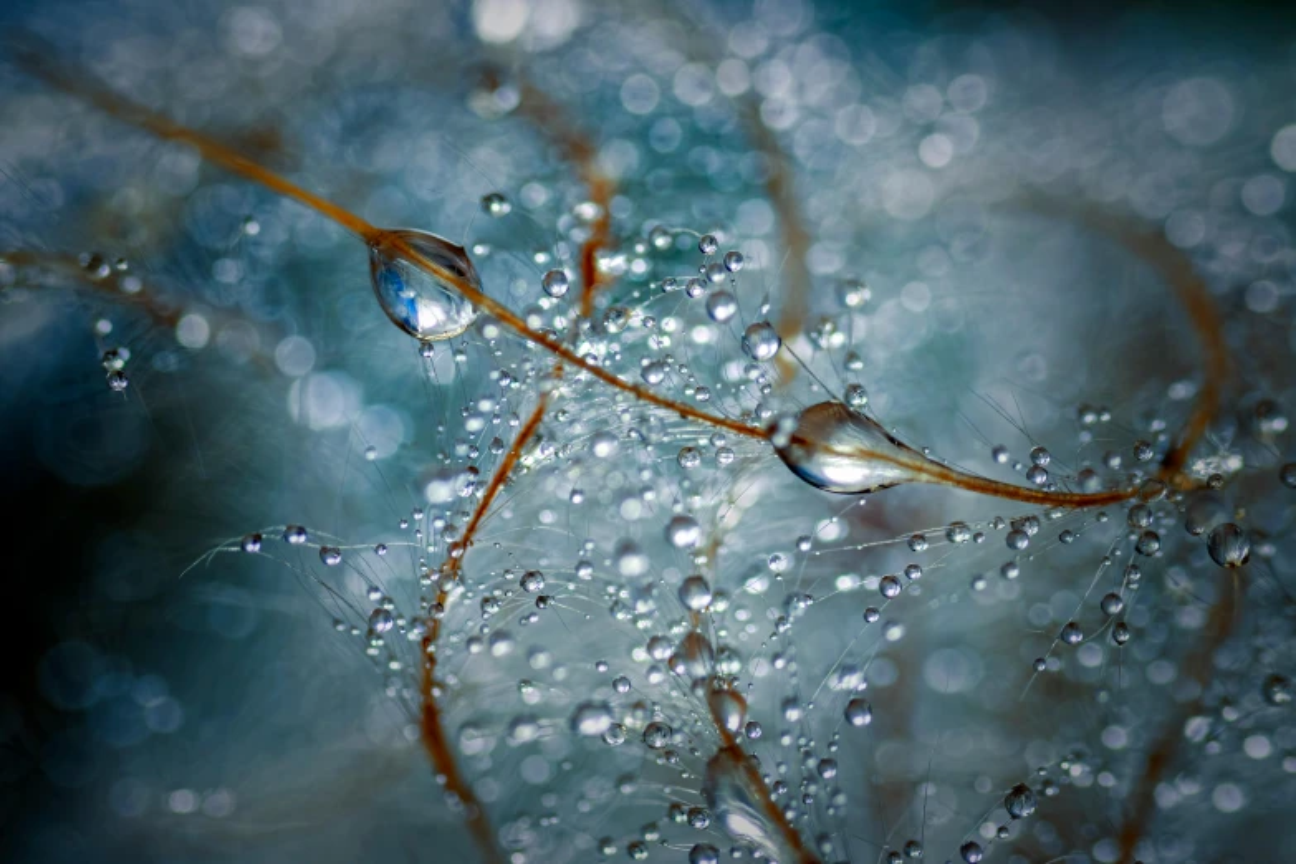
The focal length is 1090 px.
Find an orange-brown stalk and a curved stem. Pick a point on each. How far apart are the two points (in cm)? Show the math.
Orange-brown stalk: pixel (500, 310), depth ≈ 2.2 cm
Curved stem: pixel (1177, 720), depth ≈ 2.4 cm
Difference across the image ≈ 1.7 cm
Depth difference = 2.4 − 2.2 = 0.2 cm
Distance = √(difference across the image² + depth difference²) = √(1.7² + 0.2²) = 1.7 cm
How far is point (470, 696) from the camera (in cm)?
2.4
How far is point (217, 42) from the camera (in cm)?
2.5
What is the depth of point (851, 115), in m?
0.03
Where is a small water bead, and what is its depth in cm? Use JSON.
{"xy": [844, 452], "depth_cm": 2.0}
